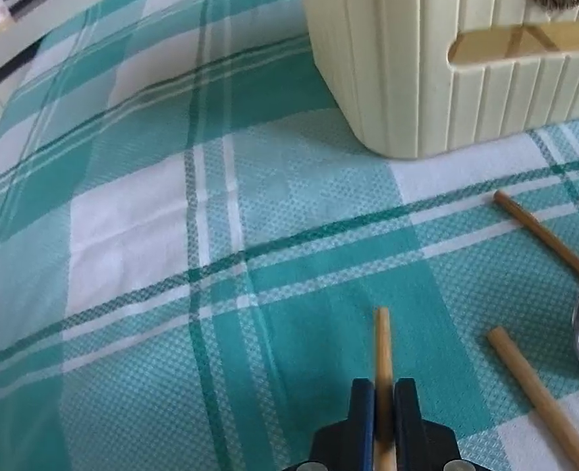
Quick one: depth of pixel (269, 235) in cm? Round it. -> 18
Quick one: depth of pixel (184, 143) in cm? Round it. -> 23
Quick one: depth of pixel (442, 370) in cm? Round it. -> 13
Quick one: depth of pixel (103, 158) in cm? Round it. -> 25
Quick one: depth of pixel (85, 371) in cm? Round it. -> 17
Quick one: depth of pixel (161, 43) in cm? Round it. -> 33
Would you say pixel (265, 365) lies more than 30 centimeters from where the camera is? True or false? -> False
